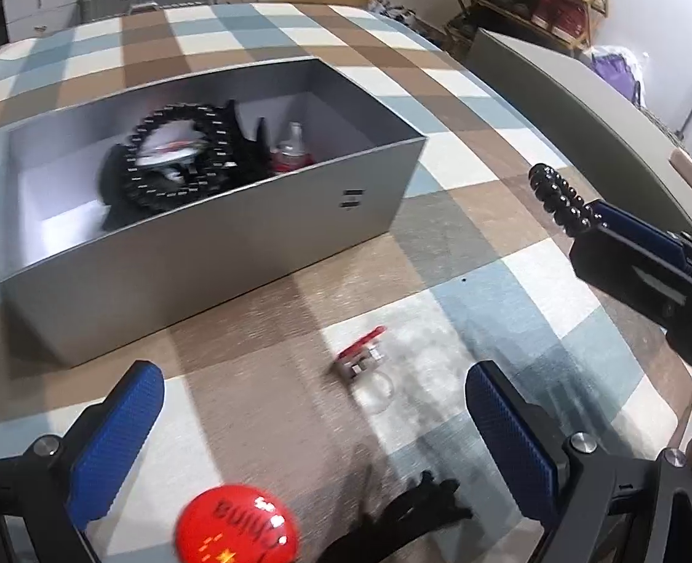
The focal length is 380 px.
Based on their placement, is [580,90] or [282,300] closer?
[282,300]

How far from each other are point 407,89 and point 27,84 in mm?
391

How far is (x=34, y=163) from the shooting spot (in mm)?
134

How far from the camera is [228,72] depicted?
17.3 cm

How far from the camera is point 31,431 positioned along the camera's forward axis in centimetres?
10.6

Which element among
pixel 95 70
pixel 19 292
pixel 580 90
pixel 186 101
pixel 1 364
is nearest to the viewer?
pixel 19 292

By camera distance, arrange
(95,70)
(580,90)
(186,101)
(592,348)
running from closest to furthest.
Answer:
(186,101) → (592,348) → (95,70) → (580,90)

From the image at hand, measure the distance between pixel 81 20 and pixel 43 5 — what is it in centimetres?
29.4

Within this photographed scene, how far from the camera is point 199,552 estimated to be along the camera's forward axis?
0.323 feet

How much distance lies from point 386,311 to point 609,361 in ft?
0.516

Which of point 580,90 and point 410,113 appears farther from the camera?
point 580,90

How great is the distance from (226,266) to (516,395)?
4.48 inches

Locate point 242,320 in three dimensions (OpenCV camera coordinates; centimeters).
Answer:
(-4.5, 1.8, 16.3)

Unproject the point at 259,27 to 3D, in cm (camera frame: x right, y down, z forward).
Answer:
(-10.0, -31.0, 37.9)

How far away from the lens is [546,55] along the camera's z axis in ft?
1.591

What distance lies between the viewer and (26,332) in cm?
12.8

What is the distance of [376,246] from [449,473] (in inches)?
4.85

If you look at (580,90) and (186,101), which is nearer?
(186,101)

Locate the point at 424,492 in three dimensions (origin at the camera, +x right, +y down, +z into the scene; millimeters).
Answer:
(32, 82, 129)

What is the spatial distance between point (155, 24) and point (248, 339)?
440 millimetres

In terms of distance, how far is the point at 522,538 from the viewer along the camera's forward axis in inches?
5.07

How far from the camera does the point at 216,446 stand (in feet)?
0.426

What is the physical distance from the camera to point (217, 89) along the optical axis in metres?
0.177
